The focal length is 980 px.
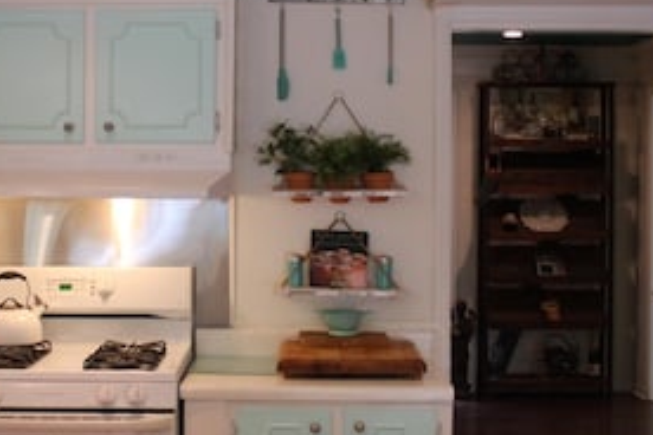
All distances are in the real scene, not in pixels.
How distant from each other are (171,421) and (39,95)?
3.93ft

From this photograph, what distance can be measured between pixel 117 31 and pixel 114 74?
0.14 metres

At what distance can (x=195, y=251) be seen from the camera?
3.63 m

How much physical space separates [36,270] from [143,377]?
2.43 ft

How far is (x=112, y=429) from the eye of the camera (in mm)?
3023

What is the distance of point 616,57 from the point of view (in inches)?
267

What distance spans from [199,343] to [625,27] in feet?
6.31

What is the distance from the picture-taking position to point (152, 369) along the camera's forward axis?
3109mm

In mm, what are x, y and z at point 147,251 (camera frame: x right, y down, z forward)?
(-658, 126, 3608)

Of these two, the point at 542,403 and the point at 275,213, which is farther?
the point at 542,403

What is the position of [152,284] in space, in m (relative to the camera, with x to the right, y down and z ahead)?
(-0.63, 0.24, 3.54)

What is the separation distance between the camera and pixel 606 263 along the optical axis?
6734 millimetres

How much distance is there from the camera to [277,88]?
11.9ft

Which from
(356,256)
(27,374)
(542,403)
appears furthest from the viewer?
(542,403)

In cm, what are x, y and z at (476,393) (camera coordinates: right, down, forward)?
(102, 119, 670)

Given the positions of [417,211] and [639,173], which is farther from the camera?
[639,173]

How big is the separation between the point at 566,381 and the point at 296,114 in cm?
384

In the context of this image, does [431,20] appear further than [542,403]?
No

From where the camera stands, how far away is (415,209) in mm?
3655

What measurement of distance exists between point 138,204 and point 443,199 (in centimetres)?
112

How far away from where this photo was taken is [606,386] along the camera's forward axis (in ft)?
22.2

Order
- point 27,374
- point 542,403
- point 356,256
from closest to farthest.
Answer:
point 27,374, point 356,256, point 542,403

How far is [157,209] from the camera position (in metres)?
3.60
